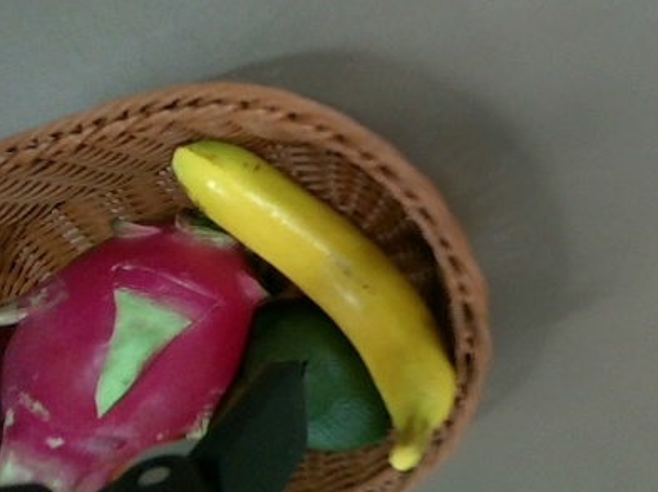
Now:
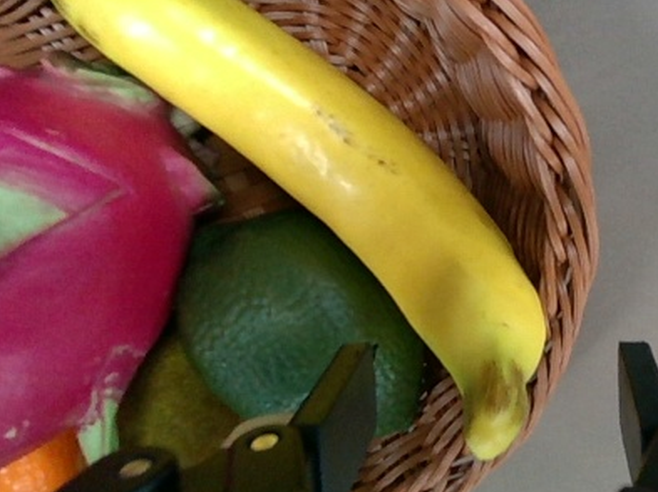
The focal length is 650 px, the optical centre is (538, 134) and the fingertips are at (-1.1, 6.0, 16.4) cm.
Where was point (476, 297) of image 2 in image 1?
[410, 375]
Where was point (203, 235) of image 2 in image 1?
[259, 318]
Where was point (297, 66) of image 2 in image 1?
[320, 225]
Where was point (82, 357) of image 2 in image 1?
[195, 396]
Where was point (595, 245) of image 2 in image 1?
[488, 345]
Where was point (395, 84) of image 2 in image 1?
[381, 223]
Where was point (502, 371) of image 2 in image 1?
[416, 422]
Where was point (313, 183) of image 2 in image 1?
[326, 297]
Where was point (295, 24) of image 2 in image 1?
[320, 183]
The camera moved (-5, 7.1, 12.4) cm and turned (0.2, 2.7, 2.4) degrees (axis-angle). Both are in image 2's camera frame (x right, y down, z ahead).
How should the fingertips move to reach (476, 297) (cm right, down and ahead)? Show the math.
In image 1: (410, 375)
Lens distortion: small
With the camera's turn undone = (410, 375) rotated by (-0.2, -2.7, -2.4) degrees = (388, 386)
Parallax in y = 386 - 297 = 89 px
Pixels from centre = 386 - 134 = 252 px
Depth = (focal length * move down - pixels from centre * move ahead) / parallax = (650 * 7.1 - 252 * 12.4) / 89 = (4615 - 3124.8) / 89 = 1490.2 / 89 = 16.7 cm
Right of the camera = (x - centre x) * depth / focal length = (476 - 538) * 16.7 / 650 = -1.6 cm
Down from the camera = (y - centre y) * depth / focal length = (297 - 134) * 16.7 / 650 = 4.2 cm
Offset = (right, down, depth) - fingertips = (-1.6, 4.2, 16.7) - (-1.1, 6.0, 16.4) = (-0.5, -1.8, 0.3) cm
Would the fingertips close on that exact spot? maybe
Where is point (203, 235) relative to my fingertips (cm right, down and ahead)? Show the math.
In image 1: (259, 318)
Lens distortion: small
With the camera's turn undone = (259, 318) rotated by (-0.2, -2.7, -2.4) degrees = (230, 337)
Parallax in y = 337 - 235 = 102 px
Pixels from centre = 337 - 134 = 203 px
Depth = (focal length * move down - pixels from centre * move ahead) / parallax = (650 * 7.1 - 203 * 12.4) / 102 = (4615 - 2517.2) / 102 = 2097.8 / 102 = 20.6 cm
Right of the camera = (x - centre x) * depth / focal length = (203 - 538) * 20.6 / 650 = -10.6 cm
Down from the camera = (y - centre y) * depth / focal length = (235 - 134) * 20.6 / 650 = 3.2 cm
Offset = (right, down, depth) - fingertips = (-10.6, 3.2, 20.6) - (-1.1, 6.0, 16.4) = (-9.5, -2.8, 4.2) cm
Would the fingertips close on that exact spot? no
